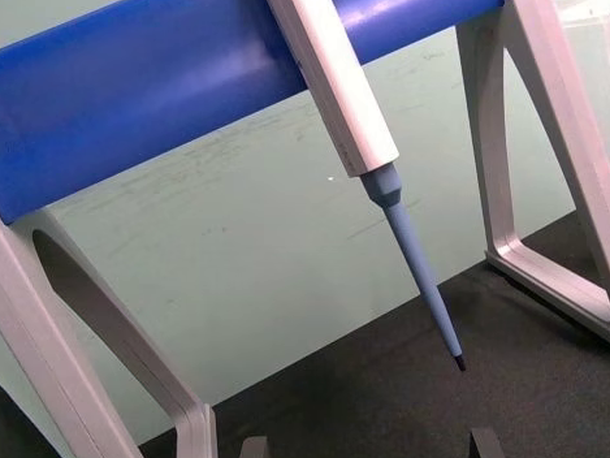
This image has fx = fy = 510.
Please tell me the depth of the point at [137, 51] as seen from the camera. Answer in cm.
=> 23.6 cm.
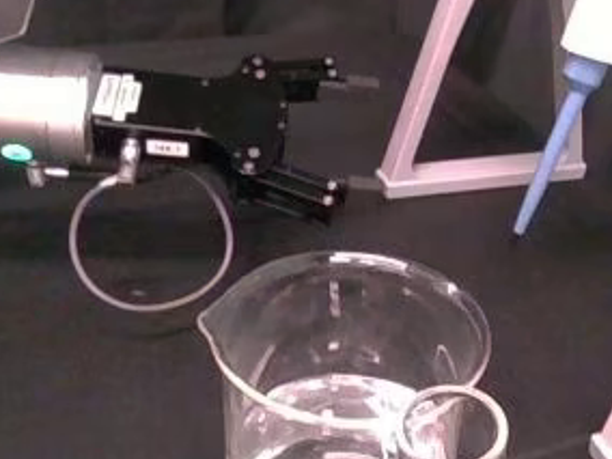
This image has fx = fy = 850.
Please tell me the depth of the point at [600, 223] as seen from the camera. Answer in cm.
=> 58.6 cm.
